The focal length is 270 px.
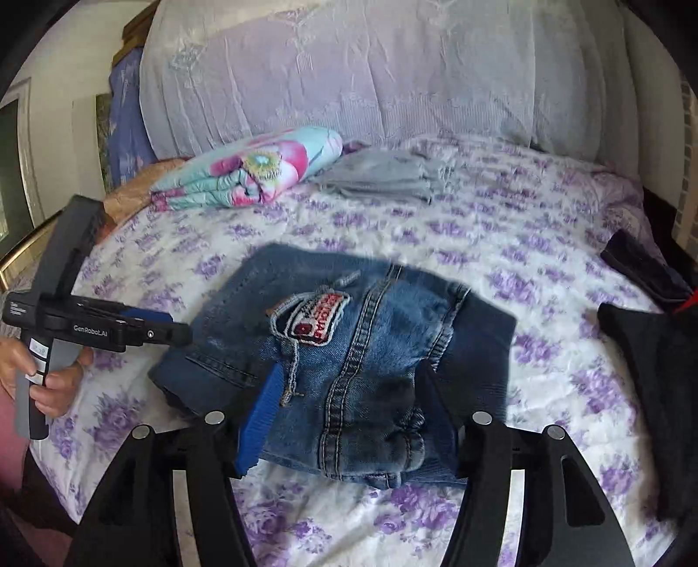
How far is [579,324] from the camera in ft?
0.724

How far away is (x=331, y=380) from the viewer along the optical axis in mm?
126

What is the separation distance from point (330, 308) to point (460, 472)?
107 millimetres

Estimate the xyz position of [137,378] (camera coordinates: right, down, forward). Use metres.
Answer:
(-0.202, 0.078, 0.188)

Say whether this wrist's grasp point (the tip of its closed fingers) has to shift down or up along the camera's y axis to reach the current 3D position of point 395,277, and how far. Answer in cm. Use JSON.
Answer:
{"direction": "up", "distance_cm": 5.0}

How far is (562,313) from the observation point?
9.32 inches

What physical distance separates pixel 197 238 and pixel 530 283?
0.504 metres

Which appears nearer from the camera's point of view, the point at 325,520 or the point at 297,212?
the point at 325,520

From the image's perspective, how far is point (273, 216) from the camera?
0.461m

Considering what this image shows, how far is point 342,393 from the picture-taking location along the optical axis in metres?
0.122

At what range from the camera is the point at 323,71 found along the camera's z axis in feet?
2.013

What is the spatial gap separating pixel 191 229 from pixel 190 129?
739 millimetres

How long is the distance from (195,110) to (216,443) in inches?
46.46

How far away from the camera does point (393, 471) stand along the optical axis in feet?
0.338

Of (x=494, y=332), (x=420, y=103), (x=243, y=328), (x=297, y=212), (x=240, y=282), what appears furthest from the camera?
(x=420, y=103)

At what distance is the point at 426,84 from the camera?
0.563 m

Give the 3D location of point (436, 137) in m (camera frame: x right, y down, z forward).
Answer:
(0.243, -0.447, 0.629)

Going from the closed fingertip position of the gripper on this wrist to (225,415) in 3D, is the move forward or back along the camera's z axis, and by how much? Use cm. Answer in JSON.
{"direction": "back", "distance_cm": 5.4}

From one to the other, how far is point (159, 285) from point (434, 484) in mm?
372

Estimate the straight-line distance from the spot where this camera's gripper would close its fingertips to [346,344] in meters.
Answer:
0.014

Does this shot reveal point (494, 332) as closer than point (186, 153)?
Yes

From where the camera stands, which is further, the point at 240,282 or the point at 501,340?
the point at 240,282

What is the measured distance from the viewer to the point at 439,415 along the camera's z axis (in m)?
0.083

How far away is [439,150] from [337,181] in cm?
31.3

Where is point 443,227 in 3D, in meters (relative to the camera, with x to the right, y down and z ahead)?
(0.150, -0.111, 0.402)

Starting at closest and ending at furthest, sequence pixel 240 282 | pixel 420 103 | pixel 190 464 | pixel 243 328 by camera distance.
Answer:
1. pixel 190 464
2. pixel 243 328
3. pixel 240 282
4. pixel 420 103

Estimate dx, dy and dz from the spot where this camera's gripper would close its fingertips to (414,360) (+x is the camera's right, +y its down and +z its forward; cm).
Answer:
(3.2, -0.4, 0.2)
